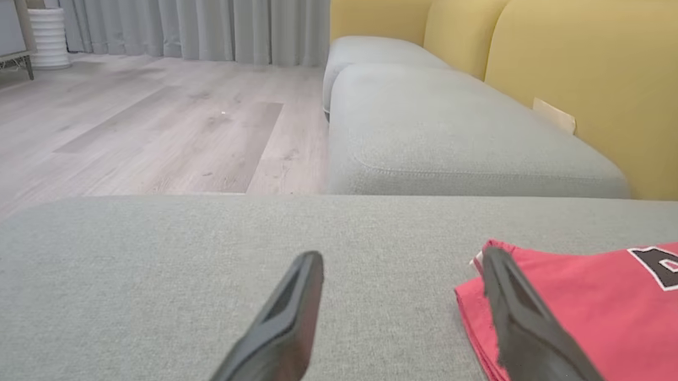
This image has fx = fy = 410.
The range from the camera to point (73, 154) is 1.6 metres.
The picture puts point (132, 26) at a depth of 3.7 metres.
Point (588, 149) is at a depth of 0.8 metres.
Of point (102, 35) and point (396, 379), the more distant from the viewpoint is point (102, 35).
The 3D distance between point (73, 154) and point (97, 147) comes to 0.1 metres.
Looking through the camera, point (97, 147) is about 1.7 metres away.
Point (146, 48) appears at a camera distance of 3.7 metres.
